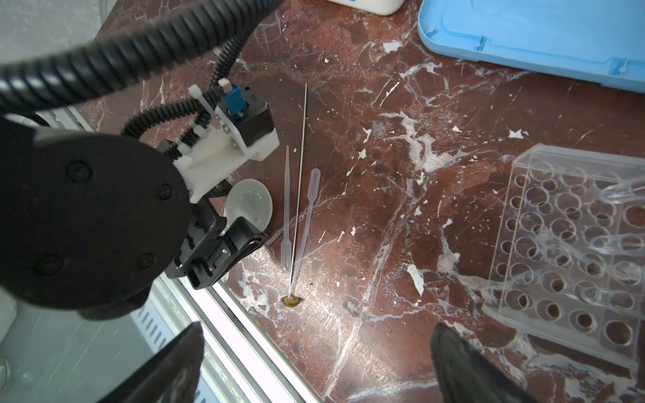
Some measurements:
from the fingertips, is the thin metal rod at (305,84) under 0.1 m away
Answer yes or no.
No.
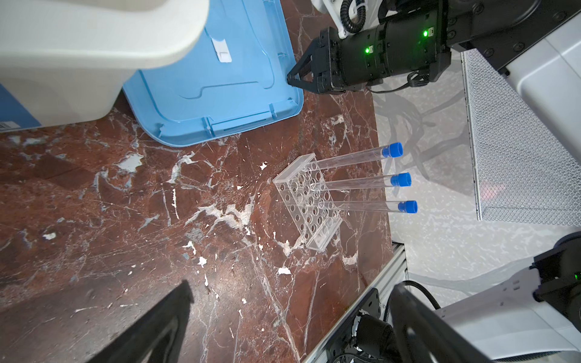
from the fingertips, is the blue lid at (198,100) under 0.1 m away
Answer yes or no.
No.
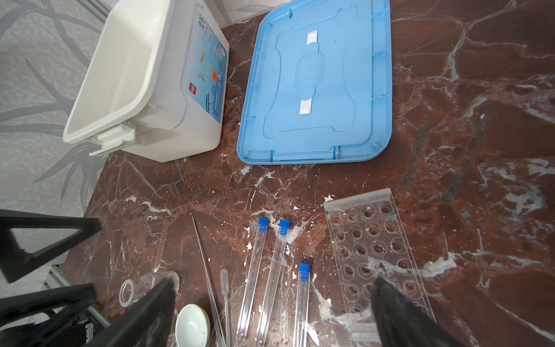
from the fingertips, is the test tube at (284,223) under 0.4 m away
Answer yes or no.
Yes.
